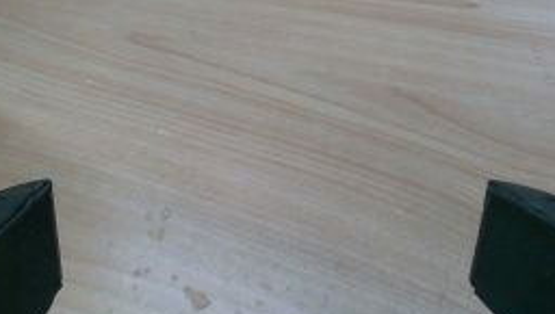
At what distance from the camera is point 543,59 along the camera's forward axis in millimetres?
199

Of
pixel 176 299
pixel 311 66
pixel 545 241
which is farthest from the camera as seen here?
pixel 311 66

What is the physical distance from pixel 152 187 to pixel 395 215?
8.5 centimetres

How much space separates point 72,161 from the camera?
0.173 meters

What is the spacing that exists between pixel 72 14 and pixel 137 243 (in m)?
0.126

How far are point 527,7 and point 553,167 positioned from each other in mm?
81

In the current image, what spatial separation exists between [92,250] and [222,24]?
0.375 feet

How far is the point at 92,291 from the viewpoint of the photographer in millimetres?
146

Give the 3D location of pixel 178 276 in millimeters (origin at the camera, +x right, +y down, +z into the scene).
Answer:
(-32, 39, 149)

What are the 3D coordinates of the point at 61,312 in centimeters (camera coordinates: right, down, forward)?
(-6.9, 5.0, 14.2)

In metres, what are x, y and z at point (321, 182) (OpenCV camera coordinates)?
(0.015, 0.009, 0.168)

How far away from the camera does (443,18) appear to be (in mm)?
212

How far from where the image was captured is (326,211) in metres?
0.162

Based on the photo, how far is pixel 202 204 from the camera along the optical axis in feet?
0.536

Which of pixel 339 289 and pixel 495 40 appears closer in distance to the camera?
pixel 339 289

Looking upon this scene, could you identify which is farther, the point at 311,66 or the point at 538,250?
the point at 311,66

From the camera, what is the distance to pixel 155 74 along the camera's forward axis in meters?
0.196

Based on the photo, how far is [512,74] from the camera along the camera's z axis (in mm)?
195

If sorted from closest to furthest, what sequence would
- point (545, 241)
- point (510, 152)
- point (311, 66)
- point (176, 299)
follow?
point (545, 241) → point (176, 299) → point (510, 152) → point (311, 66)

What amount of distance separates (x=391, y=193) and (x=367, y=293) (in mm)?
36

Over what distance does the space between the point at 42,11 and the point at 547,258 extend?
227 millimetres

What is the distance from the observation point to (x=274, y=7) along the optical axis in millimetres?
217

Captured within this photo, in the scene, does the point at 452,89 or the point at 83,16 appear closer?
the point at 452,89
